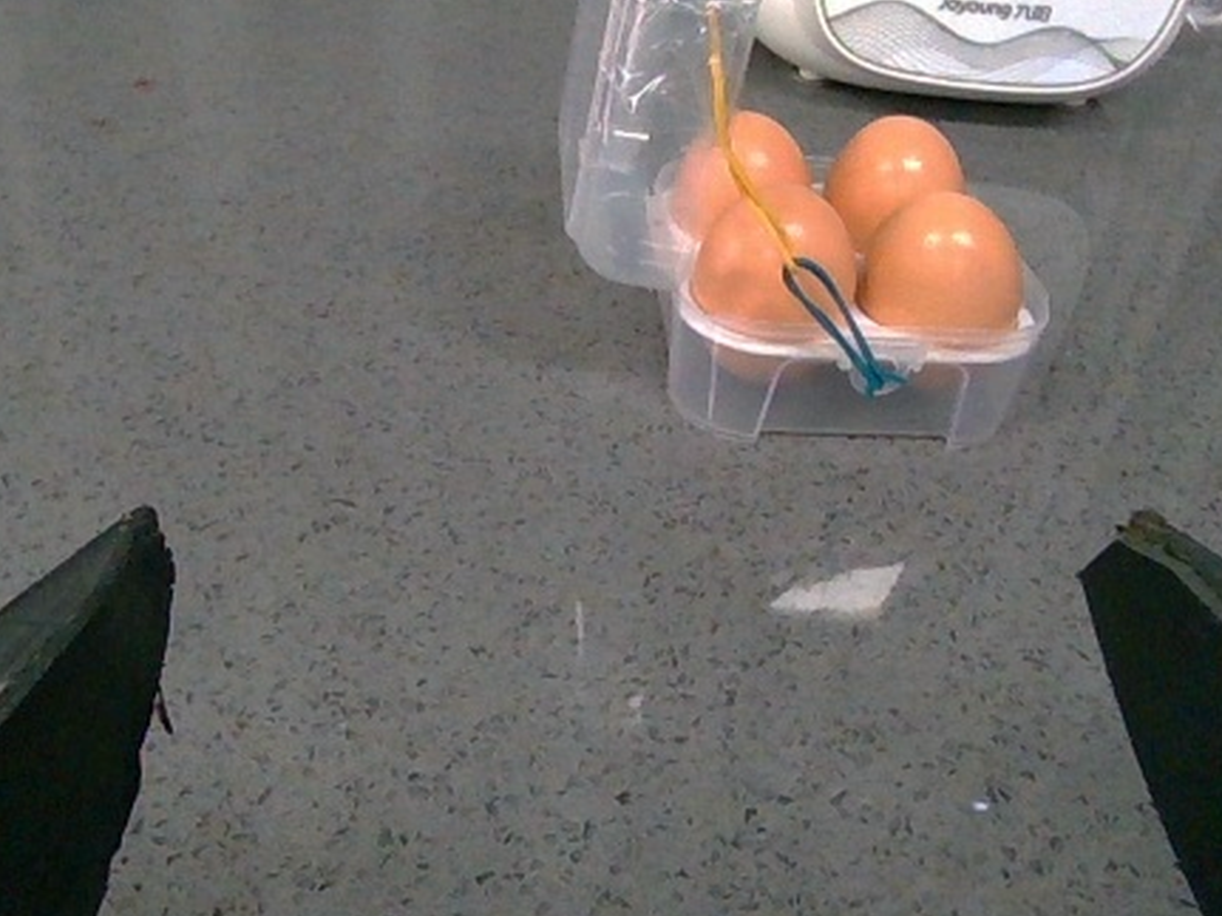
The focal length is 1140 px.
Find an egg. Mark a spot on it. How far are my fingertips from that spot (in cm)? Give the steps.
Where the fingertips would meet: pixel (628, 554), depth ≈ 10.2 cm
Egg: pixel (942, 267), depth ≈ 28.6 cm
Forward = object depth - fingertip depth = 28.6 - 10.2 = 18.4 cm
Right of the fingertips ≈ 9.6 cm
Down from the fingertips ≈ -3.3 cm
Straight-line distance = √(forward² + right² + down²) = √(18.4² + 9.6² + (-3.3)²) = 21.0 cm
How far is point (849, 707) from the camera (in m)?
0.233
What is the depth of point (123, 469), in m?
0.282
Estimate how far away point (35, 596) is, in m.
0.086
